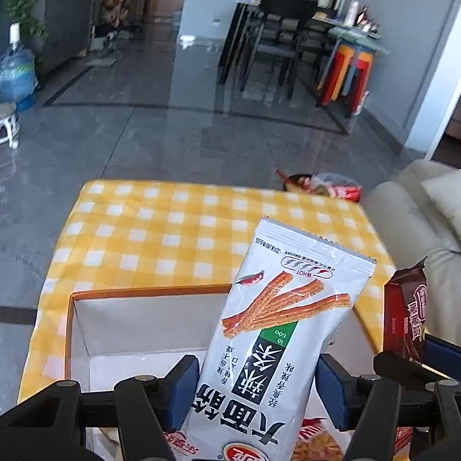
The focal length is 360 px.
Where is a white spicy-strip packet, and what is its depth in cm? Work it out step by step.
Pixel: (297, 285)
Opposite edges: (211, 338), (312, 381)
Size in the image = √((312 − 211)² + (381 − 338)²) = 110 px
Real size ≈ 4.5 cm
Distance = focal length × real size ÷ size in the image = 360 × 4.5 ÷ 110 = 14.7 cm
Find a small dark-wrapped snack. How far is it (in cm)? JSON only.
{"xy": [407, 287], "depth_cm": 17.6}
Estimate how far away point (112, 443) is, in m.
0.267
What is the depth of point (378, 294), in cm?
57.7
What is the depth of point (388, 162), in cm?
214.5
